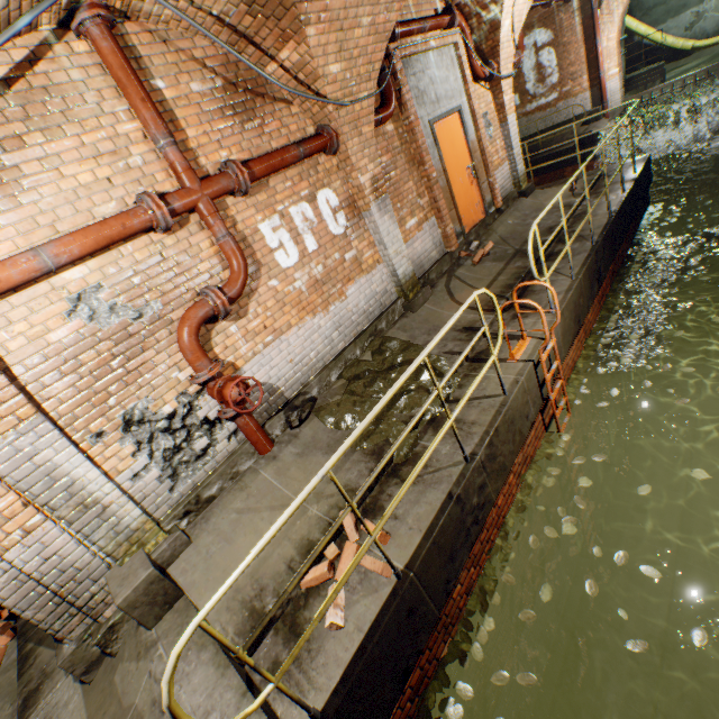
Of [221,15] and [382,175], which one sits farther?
[382,175]

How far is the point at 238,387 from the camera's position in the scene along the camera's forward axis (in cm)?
354

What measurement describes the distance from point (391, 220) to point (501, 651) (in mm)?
5925

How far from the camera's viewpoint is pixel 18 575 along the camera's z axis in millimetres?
3029

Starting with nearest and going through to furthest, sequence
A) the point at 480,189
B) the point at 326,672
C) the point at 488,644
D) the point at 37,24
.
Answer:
the point at 326,672, the point at 37,24, the point at 488,644, the point at 480,189

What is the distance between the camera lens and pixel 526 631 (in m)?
4.77

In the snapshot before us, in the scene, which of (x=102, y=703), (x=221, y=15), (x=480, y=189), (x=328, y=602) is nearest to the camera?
(x=328, y=602)

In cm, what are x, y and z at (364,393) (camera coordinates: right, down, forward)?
(7, 46, 481)

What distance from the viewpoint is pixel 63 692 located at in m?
3.41

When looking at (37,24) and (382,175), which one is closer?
(37,24)

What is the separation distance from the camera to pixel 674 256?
13.2m

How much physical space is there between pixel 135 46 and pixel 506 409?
5148 millimetres

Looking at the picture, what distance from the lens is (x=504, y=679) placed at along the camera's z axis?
3.05 meters

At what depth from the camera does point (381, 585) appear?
2.90 m

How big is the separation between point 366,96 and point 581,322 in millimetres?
4598

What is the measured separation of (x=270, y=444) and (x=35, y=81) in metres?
3.92

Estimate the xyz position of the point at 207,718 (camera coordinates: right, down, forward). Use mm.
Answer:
(-1008, 2377, 2381)

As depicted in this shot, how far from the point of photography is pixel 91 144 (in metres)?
3.21

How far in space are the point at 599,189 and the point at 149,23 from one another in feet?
29.9

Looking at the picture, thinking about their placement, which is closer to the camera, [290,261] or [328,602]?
[328,602]

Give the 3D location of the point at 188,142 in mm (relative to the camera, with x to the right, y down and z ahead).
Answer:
(-1790, -2271, 3756)

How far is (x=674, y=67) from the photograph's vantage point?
60.5 ft

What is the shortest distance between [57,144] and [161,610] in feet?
13.6
